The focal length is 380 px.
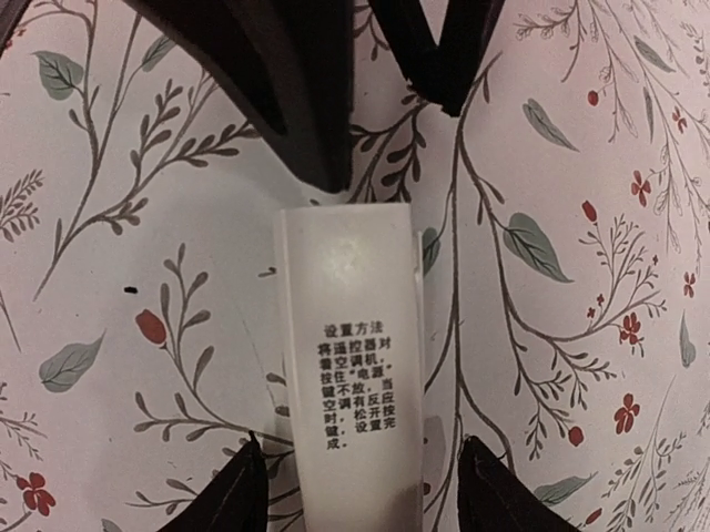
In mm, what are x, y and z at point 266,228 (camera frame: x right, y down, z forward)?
(-25, -9, 101)

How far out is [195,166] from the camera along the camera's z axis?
99 millimetres

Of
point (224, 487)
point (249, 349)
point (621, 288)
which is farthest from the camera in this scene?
point (621, 288)

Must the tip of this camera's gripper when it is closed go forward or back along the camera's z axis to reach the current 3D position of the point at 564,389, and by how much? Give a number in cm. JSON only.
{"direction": "forward", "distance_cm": 2.0}

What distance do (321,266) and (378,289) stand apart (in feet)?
0.041

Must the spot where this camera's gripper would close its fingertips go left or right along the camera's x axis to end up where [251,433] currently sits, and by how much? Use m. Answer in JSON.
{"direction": "left", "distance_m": 0.030}

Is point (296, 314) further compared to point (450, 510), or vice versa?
point (450, 510)

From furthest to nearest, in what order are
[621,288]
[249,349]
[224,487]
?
[621,288]
[249,349]
[224,487]

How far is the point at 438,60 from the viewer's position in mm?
84

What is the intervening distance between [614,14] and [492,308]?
0.165 meters

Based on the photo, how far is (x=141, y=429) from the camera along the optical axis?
92mm

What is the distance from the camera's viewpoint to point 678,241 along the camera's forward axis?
5.01 inches

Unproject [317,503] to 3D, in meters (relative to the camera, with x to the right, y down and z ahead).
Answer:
(-0.009, 0.054, 0.073)

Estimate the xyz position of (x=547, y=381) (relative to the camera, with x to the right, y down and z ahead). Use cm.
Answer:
(6.4, 4.0, 11.2)

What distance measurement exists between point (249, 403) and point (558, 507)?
12.3 centimetres

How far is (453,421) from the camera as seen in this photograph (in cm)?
10.7

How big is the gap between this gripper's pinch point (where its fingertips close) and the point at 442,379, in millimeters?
33

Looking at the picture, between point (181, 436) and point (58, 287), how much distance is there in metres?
0.058

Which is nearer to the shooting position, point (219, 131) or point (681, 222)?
point (219, 131)

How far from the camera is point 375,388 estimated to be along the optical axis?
0.075m

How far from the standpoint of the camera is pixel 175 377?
95mm

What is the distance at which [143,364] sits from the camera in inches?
3.69

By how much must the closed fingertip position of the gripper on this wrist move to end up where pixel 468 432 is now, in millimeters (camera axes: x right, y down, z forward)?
(34, 1, 14)

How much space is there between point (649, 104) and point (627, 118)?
0.024m

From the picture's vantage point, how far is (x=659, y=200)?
0.126 meters

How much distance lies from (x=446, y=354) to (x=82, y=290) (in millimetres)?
110
